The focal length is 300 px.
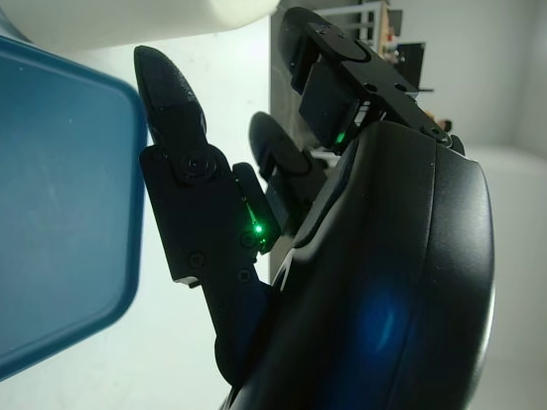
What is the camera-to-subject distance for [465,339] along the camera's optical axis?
0.053 metres

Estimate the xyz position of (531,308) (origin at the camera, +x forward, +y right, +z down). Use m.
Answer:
(3.167, 2.787, 1.116)

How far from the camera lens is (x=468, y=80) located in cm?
353.9

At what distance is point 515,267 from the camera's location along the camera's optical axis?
3.144 meters

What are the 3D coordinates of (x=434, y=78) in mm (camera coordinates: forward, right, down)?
(3578, 2001, -1568)

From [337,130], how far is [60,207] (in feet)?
0.822

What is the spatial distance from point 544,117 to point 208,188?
4737 millimetres

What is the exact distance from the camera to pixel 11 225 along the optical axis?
0.220 metres

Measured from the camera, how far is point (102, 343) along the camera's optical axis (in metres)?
0.317

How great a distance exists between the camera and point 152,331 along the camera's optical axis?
1.240 feet

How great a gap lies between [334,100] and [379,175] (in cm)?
4.2

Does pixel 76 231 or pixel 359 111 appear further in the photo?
pixel 76 231

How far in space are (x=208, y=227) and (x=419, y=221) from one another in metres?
0.049

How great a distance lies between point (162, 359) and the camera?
15.94 inches

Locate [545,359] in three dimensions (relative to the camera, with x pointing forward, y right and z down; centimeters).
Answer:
(326.3, 304.3, 173.6)

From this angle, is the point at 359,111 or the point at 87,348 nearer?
the point at 359,111

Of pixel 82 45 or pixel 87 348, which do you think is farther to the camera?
pixel 87 348

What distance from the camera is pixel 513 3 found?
10.970ft

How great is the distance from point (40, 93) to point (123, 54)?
91 mm

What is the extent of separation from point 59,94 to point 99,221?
0.115 m

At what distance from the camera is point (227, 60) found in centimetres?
44.1

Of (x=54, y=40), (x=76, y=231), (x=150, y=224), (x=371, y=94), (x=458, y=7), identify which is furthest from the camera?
(x=458, y=7)

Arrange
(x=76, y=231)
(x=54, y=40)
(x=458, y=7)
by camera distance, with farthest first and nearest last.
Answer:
1. (x=458, y=7)
2. (x=76, y=231)
3. (x=54, y=40)
